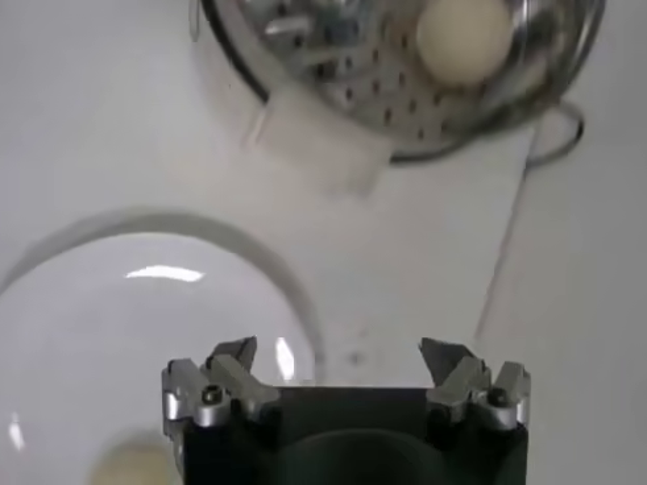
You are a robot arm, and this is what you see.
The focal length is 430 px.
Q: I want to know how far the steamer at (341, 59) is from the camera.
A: Approximately 12.8 inches
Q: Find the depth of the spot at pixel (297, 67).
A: Approximately 12.3 inches
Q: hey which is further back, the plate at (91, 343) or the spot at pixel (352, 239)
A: The spot at pixel (352, 239)
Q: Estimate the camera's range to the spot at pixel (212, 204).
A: Approximately 16.9 inches
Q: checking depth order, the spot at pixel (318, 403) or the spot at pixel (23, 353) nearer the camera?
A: The spot at pixel (318, 403)
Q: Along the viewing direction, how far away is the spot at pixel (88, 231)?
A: Approximately 15.5 inches
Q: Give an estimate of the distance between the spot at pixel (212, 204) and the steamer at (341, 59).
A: Approximately 7.5 inches
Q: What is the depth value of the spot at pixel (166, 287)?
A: Approximately 15.9 inches
